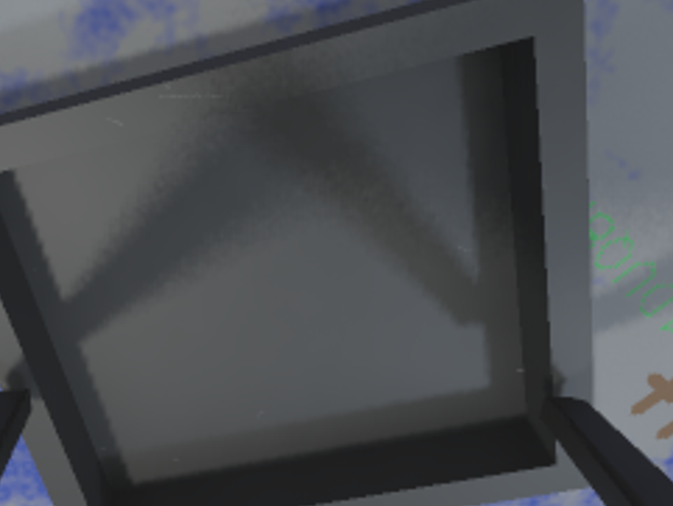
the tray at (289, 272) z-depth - 5 inches.
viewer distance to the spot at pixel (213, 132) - 4 inches.
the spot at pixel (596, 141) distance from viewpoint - 5 inches.
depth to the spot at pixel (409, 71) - 4 inches.
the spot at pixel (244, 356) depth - 5 inches.
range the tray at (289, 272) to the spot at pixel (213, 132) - 1 inch.
